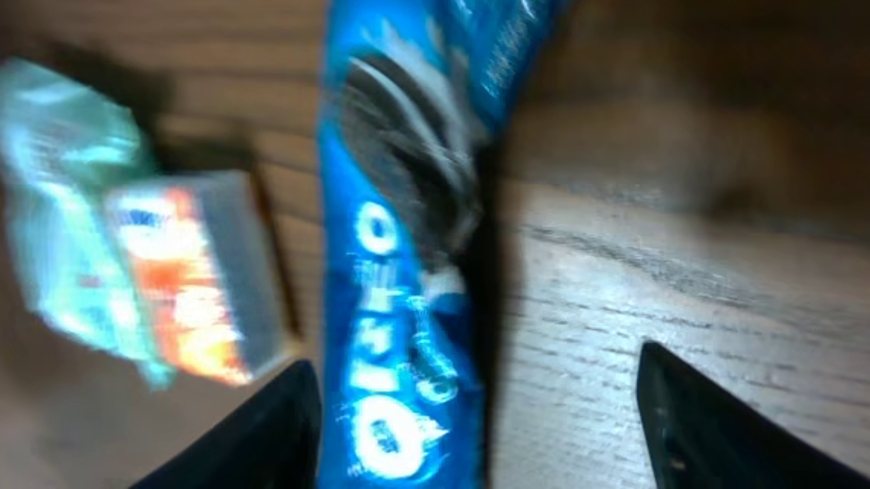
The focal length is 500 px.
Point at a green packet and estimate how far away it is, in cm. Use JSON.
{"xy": [67, 140], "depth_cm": 16.9}
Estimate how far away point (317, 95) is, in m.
0.148
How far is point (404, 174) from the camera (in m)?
0.104
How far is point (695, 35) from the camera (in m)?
0.100
